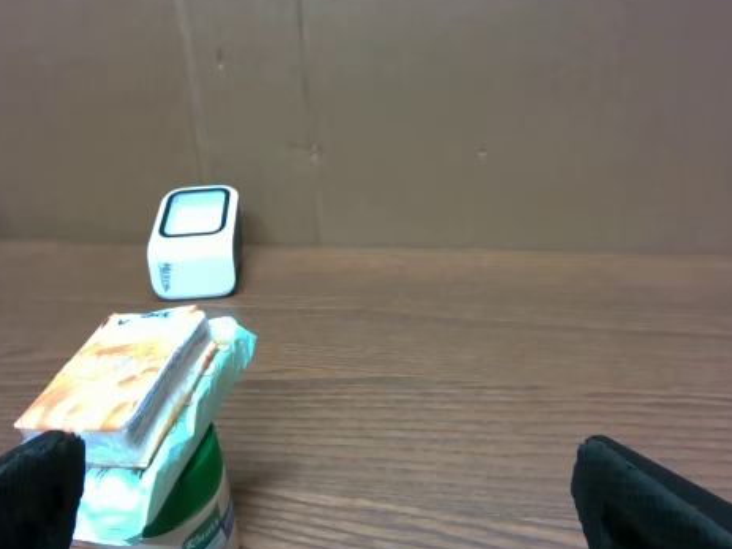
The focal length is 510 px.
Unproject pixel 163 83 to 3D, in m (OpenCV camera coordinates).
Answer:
(-0.242, -0.229, 0.595)

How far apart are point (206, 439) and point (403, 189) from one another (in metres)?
0.43

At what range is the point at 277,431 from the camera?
0.36 m

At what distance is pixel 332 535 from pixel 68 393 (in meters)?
0.16

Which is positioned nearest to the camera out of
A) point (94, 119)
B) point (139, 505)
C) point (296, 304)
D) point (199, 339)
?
point (139, 505)

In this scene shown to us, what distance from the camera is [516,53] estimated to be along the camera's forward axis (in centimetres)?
52.6

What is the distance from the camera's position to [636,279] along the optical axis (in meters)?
0.54

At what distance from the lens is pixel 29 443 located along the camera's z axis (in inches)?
3.17

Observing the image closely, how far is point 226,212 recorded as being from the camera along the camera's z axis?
1.818ft

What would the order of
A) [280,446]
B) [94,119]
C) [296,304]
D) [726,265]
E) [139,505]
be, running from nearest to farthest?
[139,505]
[280,446]
[296,304]
[726,265]
[94,119]

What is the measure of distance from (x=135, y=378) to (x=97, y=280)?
17.64 inches

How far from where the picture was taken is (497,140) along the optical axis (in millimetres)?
567

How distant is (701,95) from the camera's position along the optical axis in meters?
0.52

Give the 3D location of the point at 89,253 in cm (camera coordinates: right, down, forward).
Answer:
(-37.0, -2.7, 66.0)

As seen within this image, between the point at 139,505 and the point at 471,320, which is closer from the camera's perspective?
the point at 139,505

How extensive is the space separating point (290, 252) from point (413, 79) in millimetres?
247

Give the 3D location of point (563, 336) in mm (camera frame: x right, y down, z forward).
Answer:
(168, 53, 451)

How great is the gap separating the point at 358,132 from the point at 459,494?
0.41 m

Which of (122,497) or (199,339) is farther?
(199,339)

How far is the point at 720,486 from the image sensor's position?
1.013 feet

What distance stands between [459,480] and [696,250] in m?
0.44

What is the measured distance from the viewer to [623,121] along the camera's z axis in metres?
0.54

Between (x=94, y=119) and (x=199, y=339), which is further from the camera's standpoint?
(x=94, y=119)
